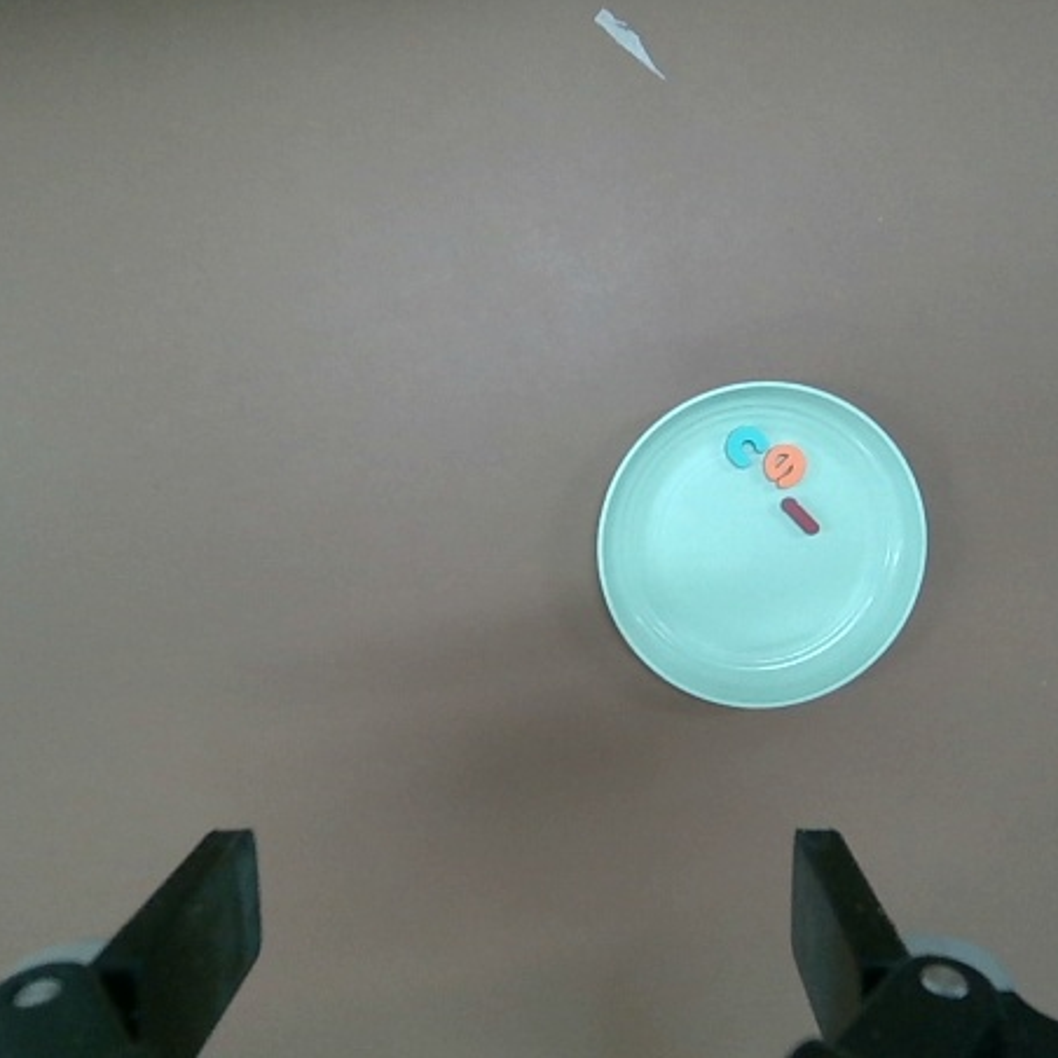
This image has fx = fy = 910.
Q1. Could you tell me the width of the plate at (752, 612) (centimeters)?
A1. 19.7 cm.

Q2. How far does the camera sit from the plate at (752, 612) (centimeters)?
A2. 56.2 cm.

